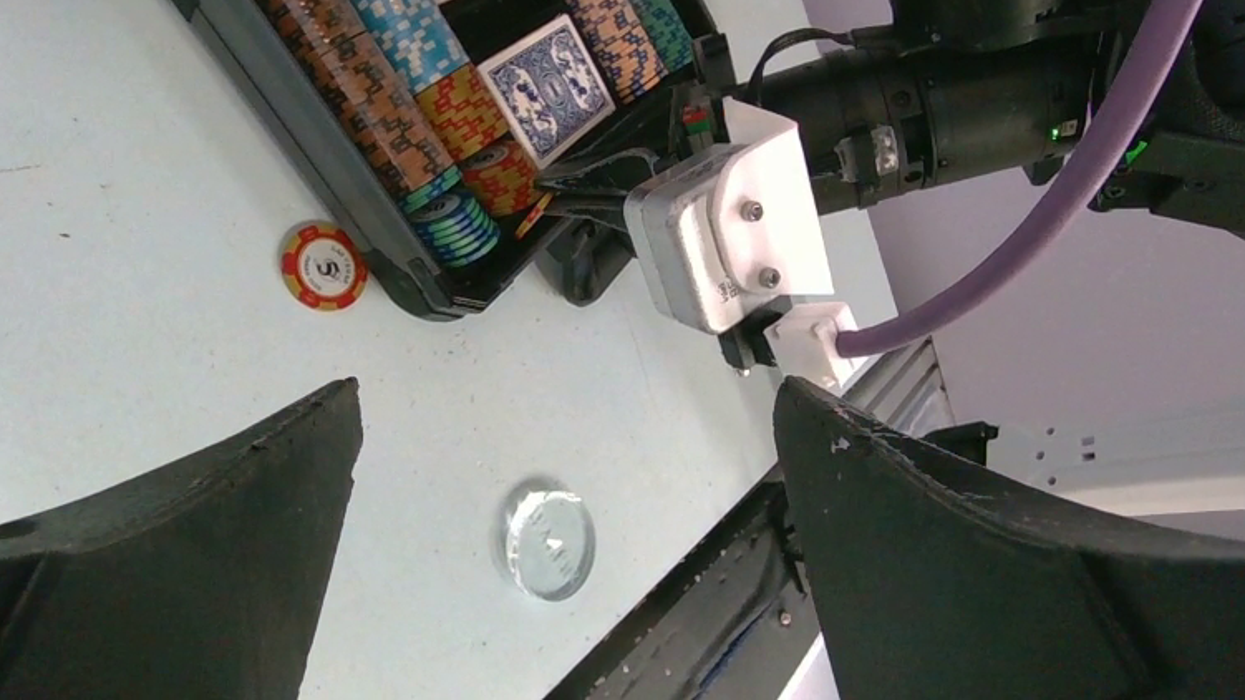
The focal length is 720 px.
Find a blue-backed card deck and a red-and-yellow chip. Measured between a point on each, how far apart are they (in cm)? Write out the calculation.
Blue-backed card deck: at (544, 82), depth ≈ 41.0 cm
Red-and-yellow chip: at (320, 259), depth ≈ 32.3 cm
Difference in the image plane ≈ 14.5 cm
Depth difference = 41.0 - 32.3 = 8.7 cm
Total distance = √(difference in the image plane² + depth difference²) = √(14.5² + 8.7²) = 16.9 cm
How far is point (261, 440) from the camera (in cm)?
10.4
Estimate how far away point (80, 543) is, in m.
0.07
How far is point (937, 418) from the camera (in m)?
0.81
